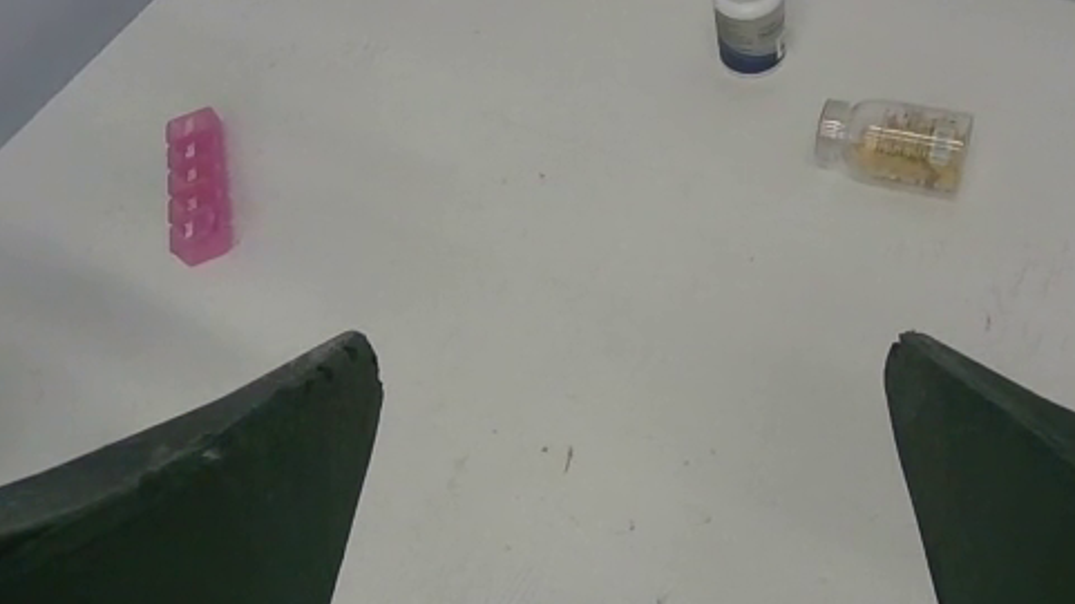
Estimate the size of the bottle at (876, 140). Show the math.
Actual span: about 9.6 cm
Edge pixels: (819, 131), (967, 155)
Apparent span = sqrt((967 - 819)^2 + (155 - 131)^2) = 150 px
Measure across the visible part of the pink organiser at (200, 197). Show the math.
Actual span: about 4.4 cm
Edge pixels: (168, 189), (228, 184)
Apparent span = sqrt((228 - 168)^2 + (189 - 184)^2) = 60 px
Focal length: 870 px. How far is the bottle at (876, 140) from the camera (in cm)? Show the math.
Depth = focal length * actual span / apparent span = 870 * 9.6 / 150 = 55.7 cm
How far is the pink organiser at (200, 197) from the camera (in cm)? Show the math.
Depth = focal length * actual span / apparent span = 870 * 4.4 / 60 = 63.8 cm
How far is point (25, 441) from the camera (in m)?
0.589
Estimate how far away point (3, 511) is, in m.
0.073
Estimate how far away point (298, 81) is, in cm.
74.1
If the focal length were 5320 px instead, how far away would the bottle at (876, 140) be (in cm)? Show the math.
Depth = focal length * actual span / apparent span = 5320 * 9.6 / 150 = 340.5 cm
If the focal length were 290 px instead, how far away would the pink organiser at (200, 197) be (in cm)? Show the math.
Depth = focal length * actual span / apparent span = 290 * 4.4 / 60 = 21.3 cm
